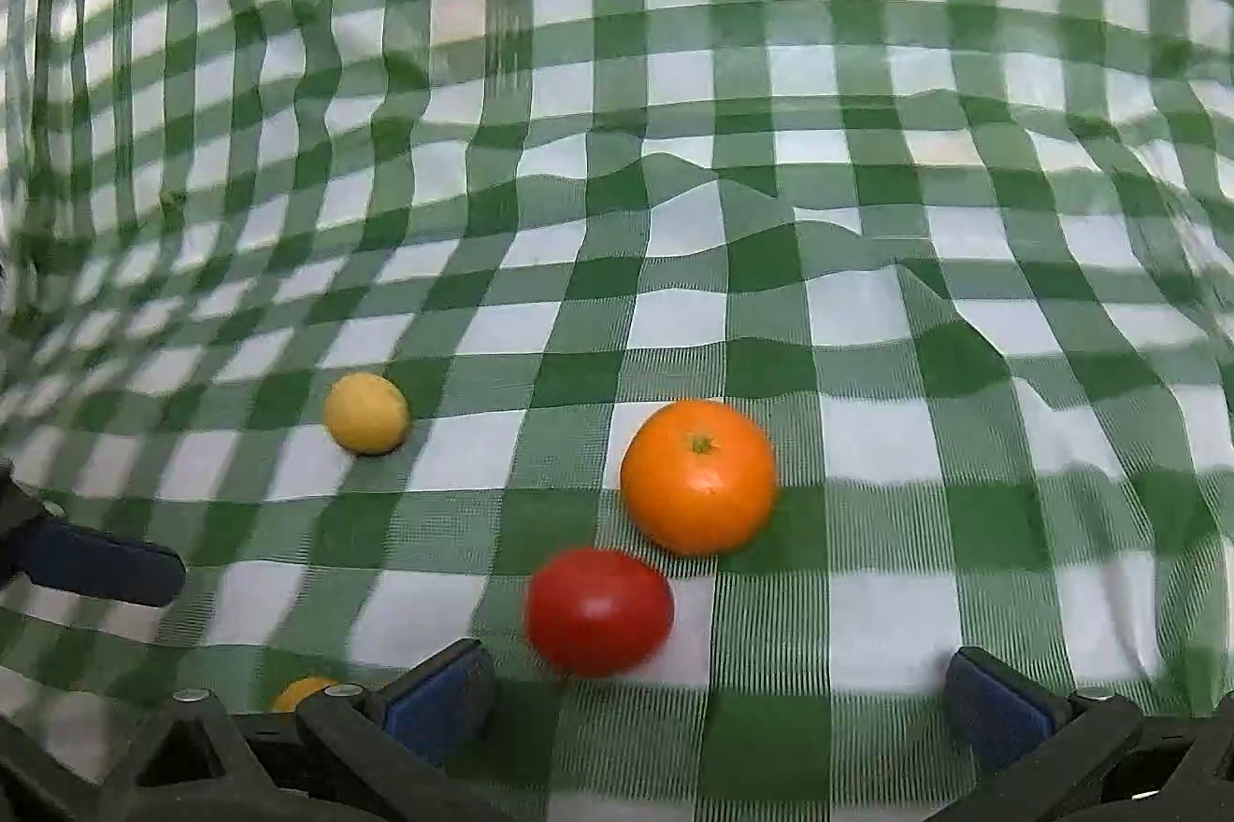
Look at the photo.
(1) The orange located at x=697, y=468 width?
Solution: Approximately 36 mm.
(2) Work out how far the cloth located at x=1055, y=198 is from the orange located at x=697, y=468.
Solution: About 221 mm, straight-line.
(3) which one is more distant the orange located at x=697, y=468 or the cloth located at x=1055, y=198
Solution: The cloth, by depth.
